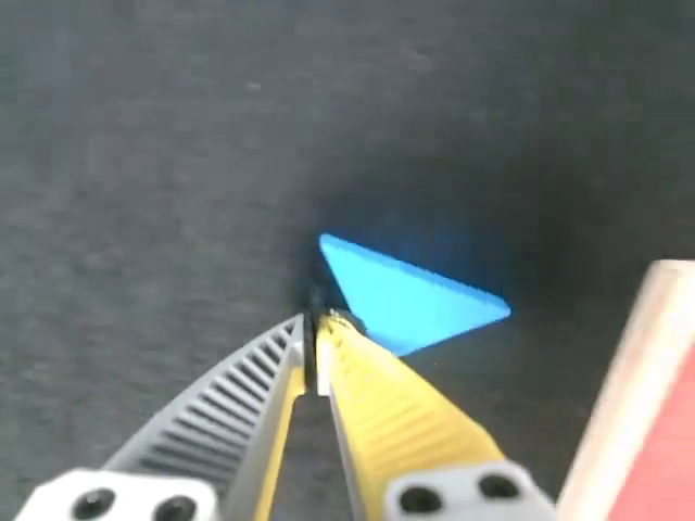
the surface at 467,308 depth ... 11.8 centimeters
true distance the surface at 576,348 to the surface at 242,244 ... 8.4 centimeters
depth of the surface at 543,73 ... 9.5 centimeters
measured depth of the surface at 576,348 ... 12.1 centimeters
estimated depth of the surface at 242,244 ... 11.3 centimeters
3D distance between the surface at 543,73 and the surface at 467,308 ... 5.4 centimeters
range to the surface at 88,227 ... 11.1 centimeters
